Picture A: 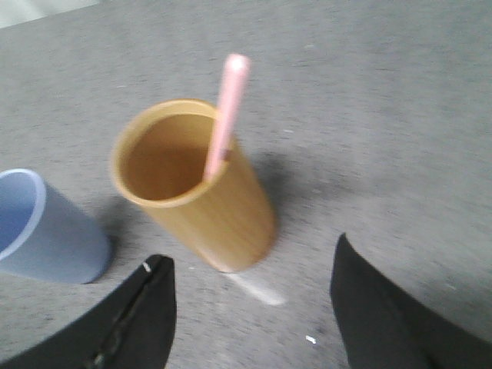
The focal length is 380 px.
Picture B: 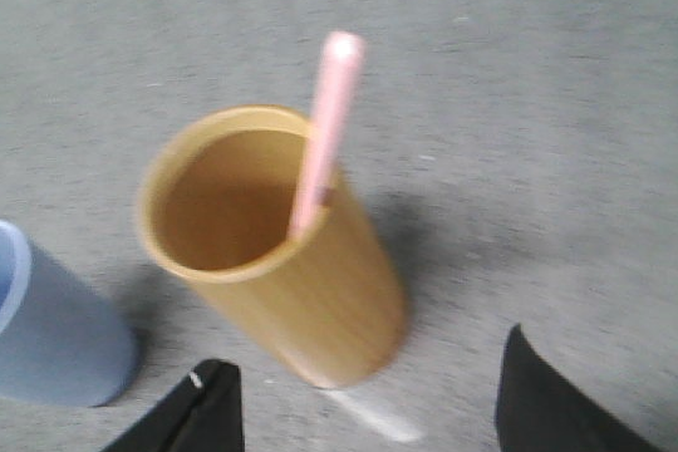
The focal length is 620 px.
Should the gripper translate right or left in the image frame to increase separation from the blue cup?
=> right
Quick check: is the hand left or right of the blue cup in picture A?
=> right
